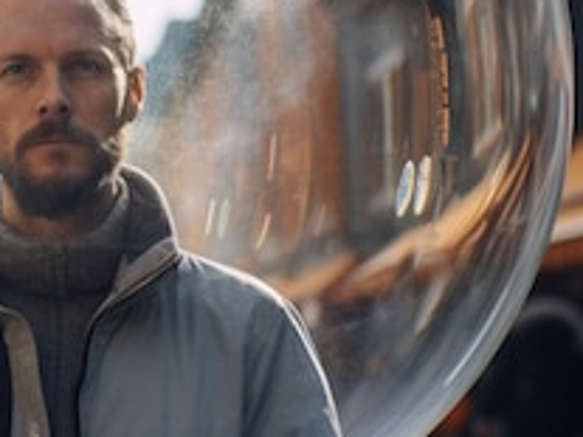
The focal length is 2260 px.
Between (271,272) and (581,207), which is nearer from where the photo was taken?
(271,272)

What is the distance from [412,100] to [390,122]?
0.03 metres

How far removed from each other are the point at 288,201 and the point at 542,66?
0.35 m

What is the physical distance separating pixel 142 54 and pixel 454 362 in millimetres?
548

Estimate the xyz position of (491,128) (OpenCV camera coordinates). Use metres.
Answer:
(0.20, -0.09, 2.27)

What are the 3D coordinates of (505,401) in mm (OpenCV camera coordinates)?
(1265, 1088, 13646)

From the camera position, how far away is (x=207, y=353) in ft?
7.22

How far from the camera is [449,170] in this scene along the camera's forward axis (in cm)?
225

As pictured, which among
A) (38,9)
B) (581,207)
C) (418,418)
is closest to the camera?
(38,9)

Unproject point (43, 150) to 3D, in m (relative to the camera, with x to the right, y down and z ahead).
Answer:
(-0.23, -0.06, 2.07)

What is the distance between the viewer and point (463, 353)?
241 cm

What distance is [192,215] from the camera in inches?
83.5

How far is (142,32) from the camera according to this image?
2071 mm

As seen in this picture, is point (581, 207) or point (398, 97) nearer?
point (398, 97)

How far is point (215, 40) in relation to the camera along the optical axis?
6.89 feet

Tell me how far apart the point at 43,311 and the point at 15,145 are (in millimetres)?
237

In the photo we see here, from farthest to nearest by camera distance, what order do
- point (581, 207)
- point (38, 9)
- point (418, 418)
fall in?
1. point (581, 207)
2. point (418, 418)
3. point (38, 9)

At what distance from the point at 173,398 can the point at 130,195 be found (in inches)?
8.7

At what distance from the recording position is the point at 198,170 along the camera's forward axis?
210cm

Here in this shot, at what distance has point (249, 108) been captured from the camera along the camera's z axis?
2.11 metres

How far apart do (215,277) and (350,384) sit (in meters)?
0.23

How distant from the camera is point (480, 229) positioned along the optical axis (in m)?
2.30
